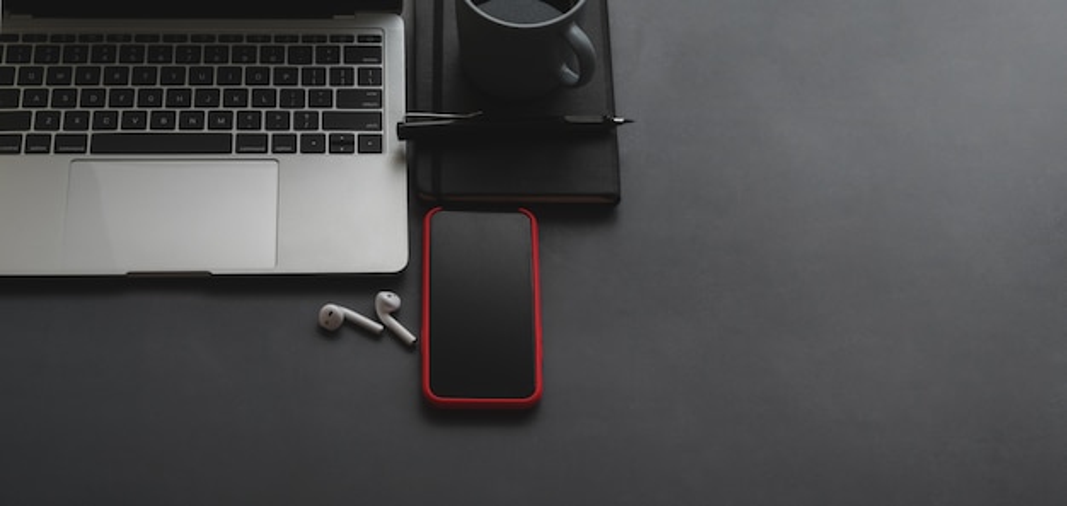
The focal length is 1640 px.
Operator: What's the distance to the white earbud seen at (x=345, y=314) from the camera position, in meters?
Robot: ~1.024 meters.
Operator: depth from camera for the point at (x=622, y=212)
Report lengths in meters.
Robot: ~1.076 meters.
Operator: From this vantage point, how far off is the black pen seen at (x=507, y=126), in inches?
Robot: ~41.7 inches.
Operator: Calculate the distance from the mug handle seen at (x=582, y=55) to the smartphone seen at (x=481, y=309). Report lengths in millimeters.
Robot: ~170 millimeters.
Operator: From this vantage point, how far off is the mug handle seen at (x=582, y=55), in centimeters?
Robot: ~102.1 centimeters.
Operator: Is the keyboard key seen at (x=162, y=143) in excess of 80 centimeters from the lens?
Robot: Yes.
